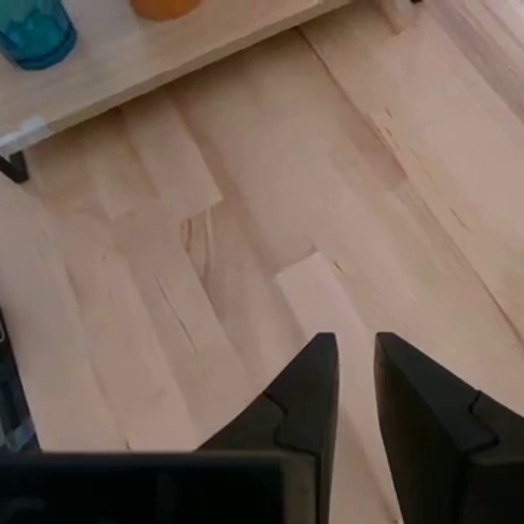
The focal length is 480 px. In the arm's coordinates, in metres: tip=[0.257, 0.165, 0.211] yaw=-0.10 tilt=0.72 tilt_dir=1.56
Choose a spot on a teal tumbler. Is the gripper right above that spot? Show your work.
Teal tumbler: at (27, 27)
Going straight down, the gripper lands at: (358, 414)
Error right in the picture ≈ -0.246 m
Error up in the picture ≈ 0.281 m
Picture right, in the arm's axes = (cos(yaw), sin(yaw)) = (cos(-0.10), sin(-0.10)) = (0.995, -0.100)
Picture up, in the arm's axes = (-sin(yaw), cos(yaw)) = (0.100, 0.995)
Move = error right × picture right + error up × picture up = -0.246 × (0.995, -0.100) + 0.281 × (0.100, 0.995) = (-0.217, 0.304) m
New position = tip + move = (0.257, 0.165) + (-0.217, 0.304) = (0.040, 0.469) m
Distance to move = √((-0.217)² + 0.304²) = 0.374 m
Lined up (within 0.02 m)? 0.374 ≥ 0.02, so no
